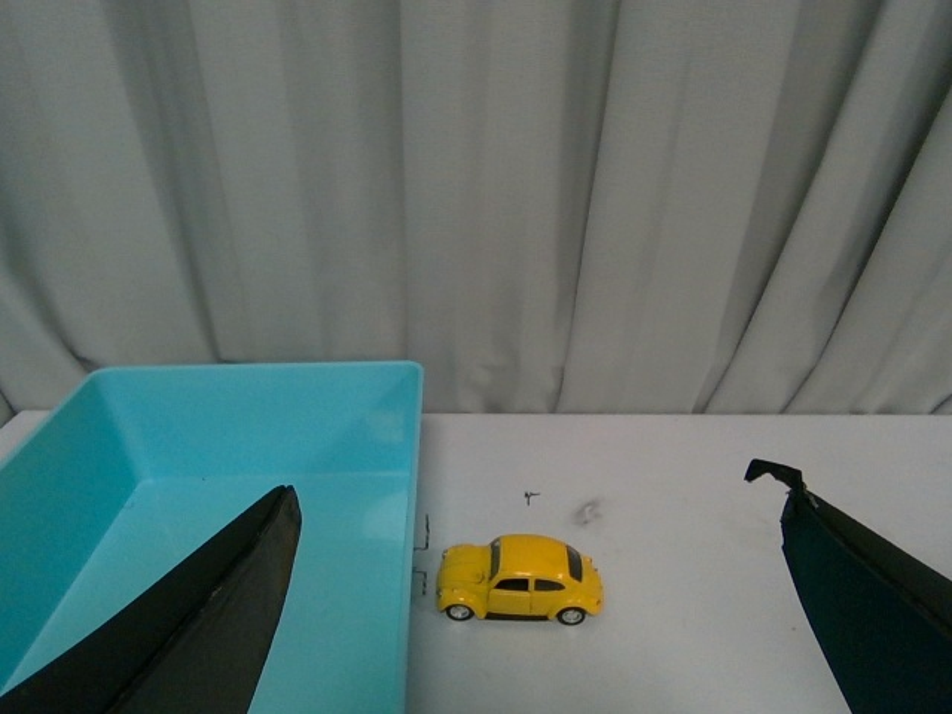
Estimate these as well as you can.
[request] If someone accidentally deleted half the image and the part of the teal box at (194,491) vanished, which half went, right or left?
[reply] Left.
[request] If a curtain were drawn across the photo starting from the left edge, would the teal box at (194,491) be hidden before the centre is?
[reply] Yes.
